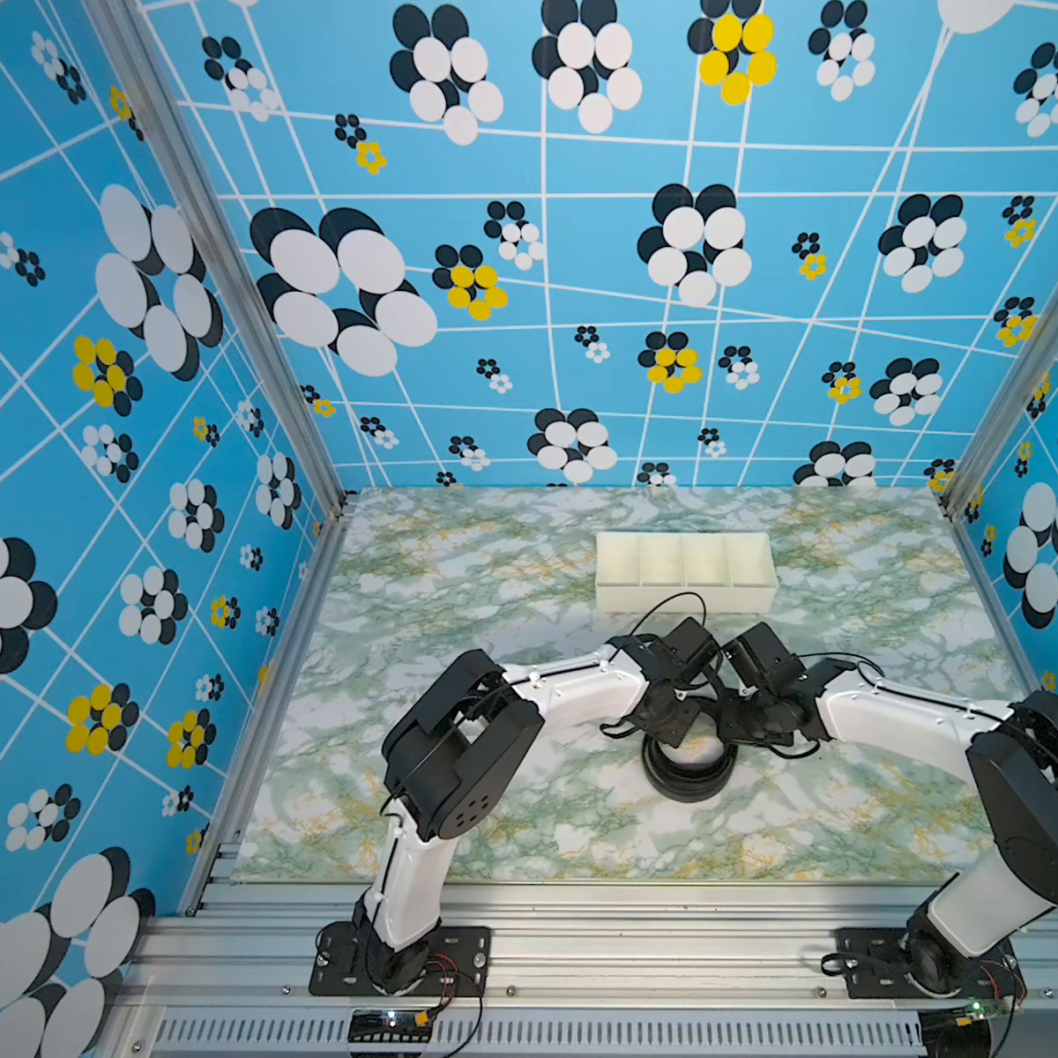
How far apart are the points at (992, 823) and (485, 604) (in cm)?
78.3
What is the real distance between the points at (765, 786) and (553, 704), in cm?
46.7
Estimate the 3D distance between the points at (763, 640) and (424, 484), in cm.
76.8
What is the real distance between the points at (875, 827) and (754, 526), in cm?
53.8
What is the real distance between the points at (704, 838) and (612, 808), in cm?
12.5
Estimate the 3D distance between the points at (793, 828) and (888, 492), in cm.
69.0
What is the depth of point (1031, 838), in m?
0.460
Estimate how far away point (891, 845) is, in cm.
83.7
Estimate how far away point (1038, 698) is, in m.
0.505
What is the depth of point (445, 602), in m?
1.086
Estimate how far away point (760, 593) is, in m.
1.036
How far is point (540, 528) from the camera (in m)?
1.189
